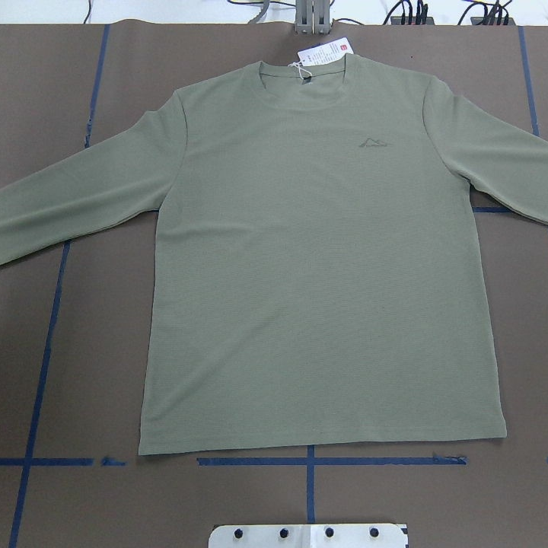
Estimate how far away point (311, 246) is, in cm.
86.9
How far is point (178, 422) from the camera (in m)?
0.772
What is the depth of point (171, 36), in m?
1.028
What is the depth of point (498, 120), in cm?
96.4
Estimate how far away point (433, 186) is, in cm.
91.4
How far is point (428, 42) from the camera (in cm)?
103.0
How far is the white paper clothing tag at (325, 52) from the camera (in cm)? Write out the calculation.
Actual size ≈ 10.3 cm
Edge pixels: (300, 61), (350, 44)
Size in pixels = √((350 - 300)² + (61 - 44)²) = 53 px
Focal length ≈ 530 px
Depth = focal length · actual size / size in pixels = 530 · 10.3 / 53 = 103.0 cm
